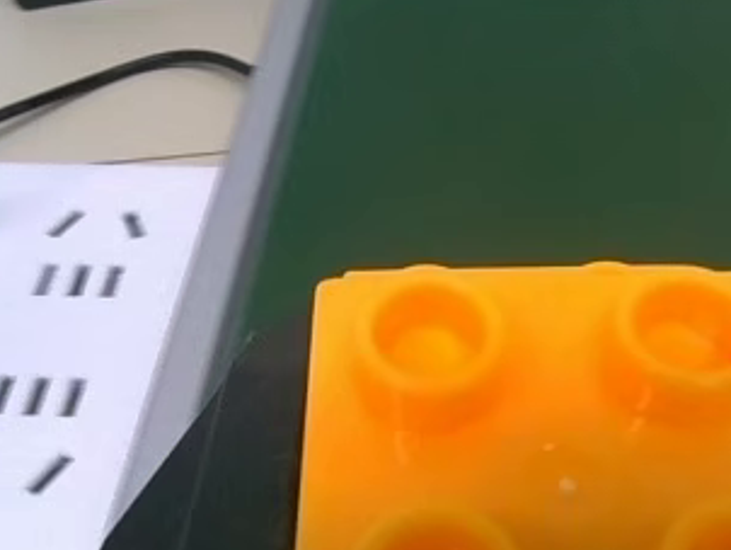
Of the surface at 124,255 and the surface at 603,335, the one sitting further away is the surface at 124,255.
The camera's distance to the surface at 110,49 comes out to 30.5 cm.
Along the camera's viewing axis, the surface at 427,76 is 17.1 cm out.
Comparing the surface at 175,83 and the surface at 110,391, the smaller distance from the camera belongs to the surface at 110,391.
